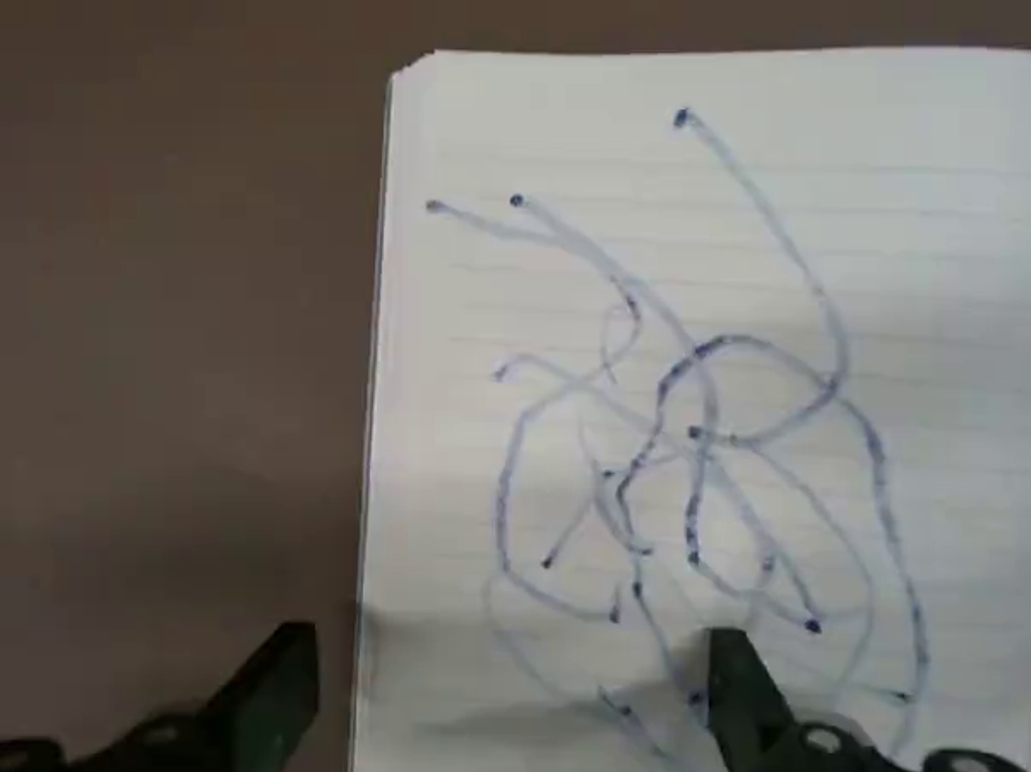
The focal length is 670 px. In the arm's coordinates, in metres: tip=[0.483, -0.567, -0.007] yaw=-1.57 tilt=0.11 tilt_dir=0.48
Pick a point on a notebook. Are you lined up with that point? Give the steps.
Notebook: pixel (728, 320)
Going straight down, the gripper lands at: (516, 635)
Error right in the image ≈ 0.047 m
Error up in the image ≈ 0.071 m
Image right, in the arm's axes = (cos(yaw), sin(yaw)) = (cos(-1.57), sin(-1.57)) = (0.001, -1.000)
Image up, in the arm's axes = (-sin(yaw), cos(yaw)) = (1.000, 0.001)
Move = error right · image right + error up · image up = 0.047 · (0.001, -1.000) + 0.071 · (1.000, 0.001) = (0.071, -0.047) m
Target = tip + move = (0.483, -0.567) + (0.071, -0.047) = (0.554, -0.614) m
Length of the move = √(0.071² + (-0.047)²) = 0.085 m
Lined up (within 0.02 m)? 0.085 ≥ 0.02, so no
